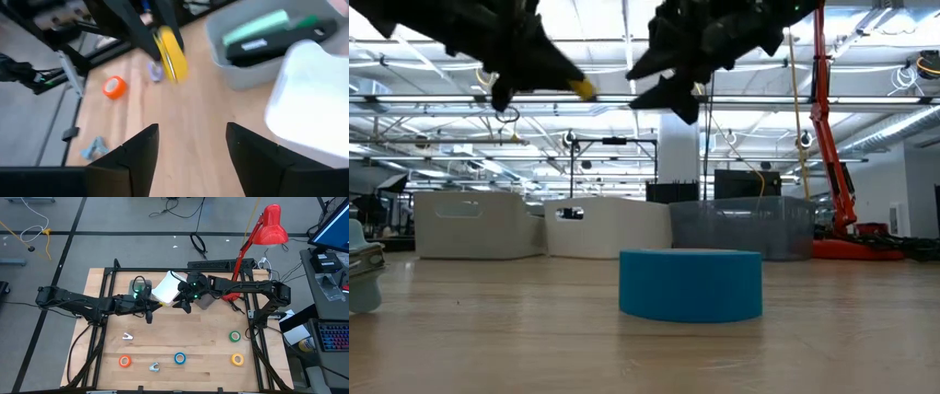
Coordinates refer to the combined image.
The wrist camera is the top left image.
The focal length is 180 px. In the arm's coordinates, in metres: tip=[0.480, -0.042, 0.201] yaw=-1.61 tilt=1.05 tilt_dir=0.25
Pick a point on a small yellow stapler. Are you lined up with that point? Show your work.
Small yellow stapler: pixel (171, 54)
Where the gripper would land if it went straight down: (243, 183)
Offset right in the picture ≈ -0.007 m
Offset up in the picture ≈ 0.055 m
Picture right, in the arm's axes = (cos(yaw), sin(yaw)) = (cos(-1.61), sin(-1.61)) = (-0.039, -0.999)
Picture up, in the arm's axes = (-sin(yaw), cos(yaw)) = (0.999, -0.039)
Move = offset right · picture right + offset up · picture up = -0.007 · (-0.039, -0.999) + 0.055 · (0.999, -0.039) = (0.055, 0.005) m
Goal = tip + move = (0.480, -0.042) + (0.055, 0.005) = (0.535, -0.037) m
Length of the move = √(0.055² + 0.005²) = 0.055 m
Lined up (within 0.02 m)? 0.055 ≥ 0.02, so no
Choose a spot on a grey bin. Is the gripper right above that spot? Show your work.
Grey bin: pixel (239, 71)
Where the gripper would land if it went straight down: (243, 183)
Offset right in the picture ≈ 0.035 m (measured in the arm's xy plane; from this camera angle, the point appears left of the landing spot)
Offset up in the picture ≈ 0.146 m
Picture right, in the arm's axes = (cos(yaw), sin(yaw)) = (cos(-1.61), sin(-1.61)) = (-0.039, -0.999)
Picture up, in the arm's axes = (-sin(yaw), cos(yaw)) = (0.999, -0.039)
Move = offset right · picture right + offset up · picture up = 0.035 · (-0.039, -0.999) + 0.146 · (0.999, -0.039) = (0.144, -0.041) m
Goal = tip + move = (0.480, -0.042) + (0.144, -0.041) = (0.624, -0.083) m
Length of the move = √(0.144² + (-0.041)²) = 0.150 m
Lined up (within 0.02 m)? 0.150 ≥ 0.02, so no
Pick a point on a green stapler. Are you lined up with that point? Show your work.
Green stapler: pixel (256, 27)
Where the gripper would land if it went straight down: (243, 183)
Offset right in the picture ≈ 0.084 m
Offset up in the picture ≈ 0.240 m
Picture right, in the arm's axes = (cos(yaw), sin(yaw)) = (cos(-1.61), sin(-1.61)) = (-0.039, -0.999)
Picture up, in the arm's axes = (-sin(yaw), cos(yaw)) = (0.999, -0.039)
Move = offset right · picture right + offset up · picture up = 0.084 · (-0.039, -0.999) + 0.240 · (0.999, -0.039) = (0.236, -0.093) m
Goal = tip + move = (0.480, -0.042) + (0.236, -0.093) = (0.716, -0.135) m
Length of the move = √(0.236² + (-0.093)²) = 0.254 m
Lined up (within 0.02 m)? 0.254 ≥ 0.02, so no
